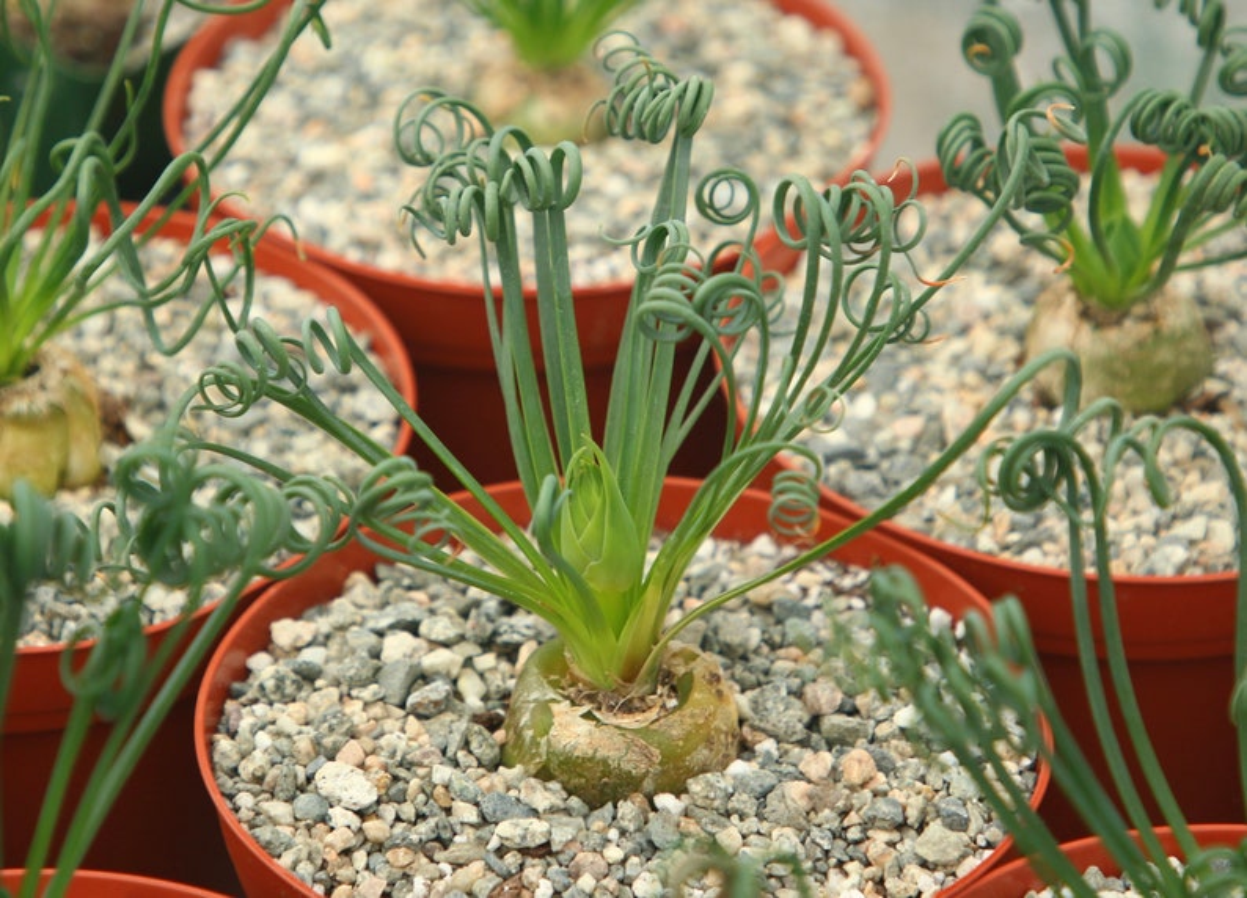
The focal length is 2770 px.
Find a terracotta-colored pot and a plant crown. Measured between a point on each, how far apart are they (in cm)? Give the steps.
Terracotta-colored pot: pixel (1148, 624), depth ≈ 46.0 cm
Plant crown: pixel (647, 393), depth ≈ 41.2 cm
Gap across the image ≈ 9.1 cm
Depth gap = 46.0 - 41.2 = 4.8 cm
Straight-line distance = sqrt(gap across the image^2 + depth gap^2) = sqrt(9.1^2 + 4.8^2) = 10.3 cm
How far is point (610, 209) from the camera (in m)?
0.562
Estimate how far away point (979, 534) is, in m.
0.476
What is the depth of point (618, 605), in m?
0.415
